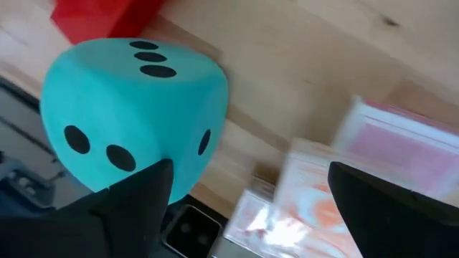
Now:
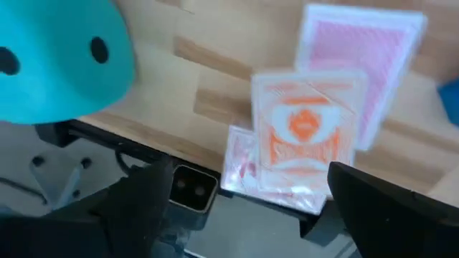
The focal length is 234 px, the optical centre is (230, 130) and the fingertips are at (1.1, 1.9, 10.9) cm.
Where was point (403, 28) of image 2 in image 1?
[457, 152]
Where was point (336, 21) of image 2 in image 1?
[387, 128]
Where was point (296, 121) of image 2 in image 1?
[321, 207]
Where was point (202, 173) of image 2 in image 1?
[208, 217]
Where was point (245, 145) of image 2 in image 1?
[258, 211]
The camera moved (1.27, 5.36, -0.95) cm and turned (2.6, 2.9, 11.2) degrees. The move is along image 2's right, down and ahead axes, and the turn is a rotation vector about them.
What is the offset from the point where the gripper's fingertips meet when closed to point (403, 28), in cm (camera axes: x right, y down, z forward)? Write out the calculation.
In image 1: (457, 152)
Lens distortion: small
Corrected for the turn = (457, 152) rotated by (-2.6, -2.9, -11.2) degrees = (436, 120)
Disparity in y = 120 - 28 = 92 px
Pixels from centre = 120 - 130 = -10 px
Depth = (focal length * move down - pixels from centre * move ahead) / disparity = (234 * 5.36 - (-10) * (-0.95)) / 92 = (1254.24 - 9.5) / 92 = 1244.74 / 92 = 13.5 cm
Right of the camera ~ 10.1 cm
Down from the camera ~ -6.0 cm
From the fingertips = (right, down, depth) - fingertips = (10.1, -6.0, 13.5) - (1.1, 1.9, 10.9) = (9.0, -7.9, 2.6) cm
Between the fingers? no
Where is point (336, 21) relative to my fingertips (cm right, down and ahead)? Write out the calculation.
In image 1: (387, 128)
Lens distortion: small
Corrected for the turn = (387, 128) rotated by (-2.6, -2.9, -11.2) degrees = (368, 110)
Disparity in y = 110 - 21 = 89 px
Pixels from centre = 110 - 130 = -20 px
Depth = (focal length * move down - pixels from centre * move ahead) / disparity = (234 * 5.36 - (-20) * (-0.95)) / 89 = (1254.24 - 19) / 89 = 1235.24 / 89 = 13.9 cm
Right of the camera = (x - centre x) * depth / focal length = (336 - 230) * 13.9 / 234 = 6.3 cm
Down from the camera = (y - centre y) * depth / focal length = (21 - 130) * 13.9 / 234 = -6.5 cm
From the fingertips = (right, down, depth) - fingertips = (6.3, -6.5, 13.9) - (1.1, 1.9, 10.9) = (5.2, -8.4, 3.0) cm
Between the fingers? no
